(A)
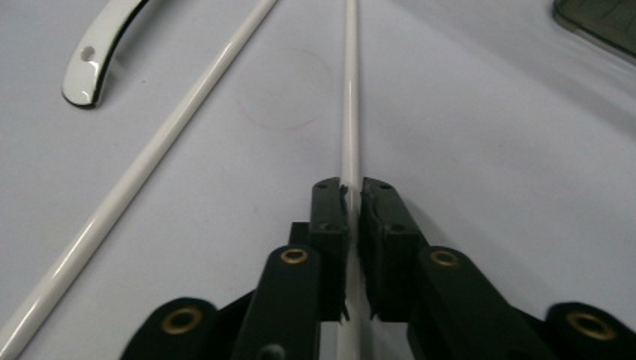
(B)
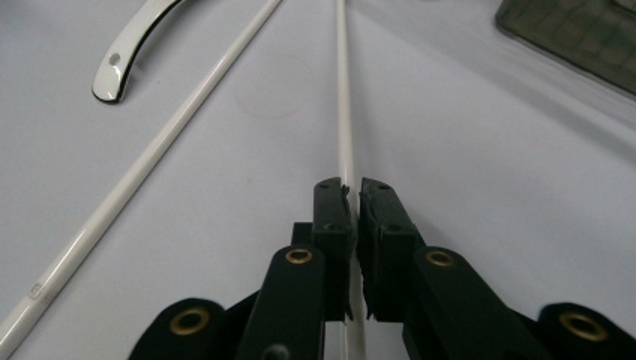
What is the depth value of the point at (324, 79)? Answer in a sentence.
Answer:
The estimated depth of the point at (324, 79) from the camera is 158mm.
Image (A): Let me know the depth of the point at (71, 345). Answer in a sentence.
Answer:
The image puts the point at (71, 345) at a depth of 102mm.
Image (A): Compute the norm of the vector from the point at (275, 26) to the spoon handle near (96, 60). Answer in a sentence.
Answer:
The direct distance between the point at (275, 26) and the spoon handle near (96, 60) works out to 73mm.
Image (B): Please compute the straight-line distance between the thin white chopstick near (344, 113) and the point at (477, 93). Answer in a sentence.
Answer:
The thin white chopstick near (344, 113) and the point at (477, 93) sit about 62mm from each other.
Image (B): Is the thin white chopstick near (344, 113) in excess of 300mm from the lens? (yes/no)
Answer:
no
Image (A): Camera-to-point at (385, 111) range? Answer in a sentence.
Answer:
Relative to the camera, the point at (385, 111) sits at a depth of 125mm.
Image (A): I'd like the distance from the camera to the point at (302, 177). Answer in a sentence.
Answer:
The image puts the point at (302, 177) at a depth of 117mm.
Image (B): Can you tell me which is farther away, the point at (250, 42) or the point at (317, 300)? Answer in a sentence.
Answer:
Comparing the point at (317, 300) and the point at (250, 42), the more distant object is the point at (250, 42).
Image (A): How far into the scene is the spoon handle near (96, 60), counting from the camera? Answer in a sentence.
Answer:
The depth of the spoon handle near (96, 60) is 126mm.
